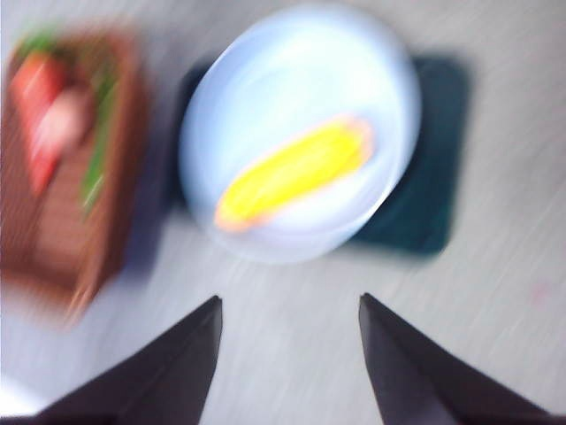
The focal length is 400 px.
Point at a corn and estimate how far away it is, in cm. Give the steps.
Pixel: (294, 171)
Edges: (276, 152), (302, 199)
Size in the image = √((302 - 276)² + (199 - 152)²) = 54 px
Real size ≈ 4.0 cm
Distance = focal length × real size / size in the image = 400 × 4.0 / 54 = 29.6 cm
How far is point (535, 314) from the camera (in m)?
0.254
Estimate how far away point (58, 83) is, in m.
0.430
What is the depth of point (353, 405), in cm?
29.7
